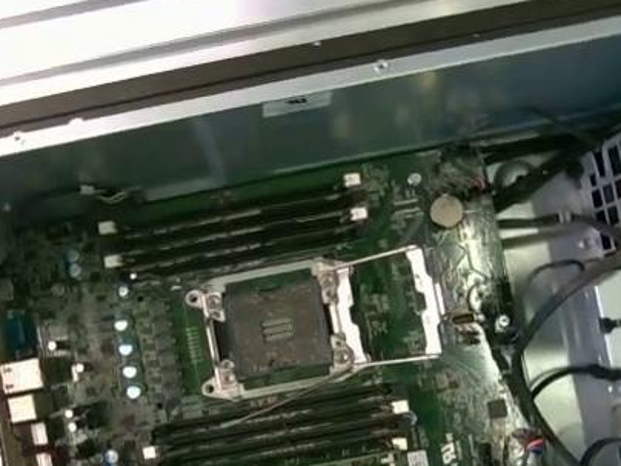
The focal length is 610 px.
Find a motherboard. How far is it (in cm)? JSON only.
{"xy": [294, 329], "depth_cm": 37.0}
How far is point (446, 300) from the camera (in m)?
0.371
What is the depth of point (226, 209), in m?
0.373
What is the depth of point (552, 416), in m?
0.381
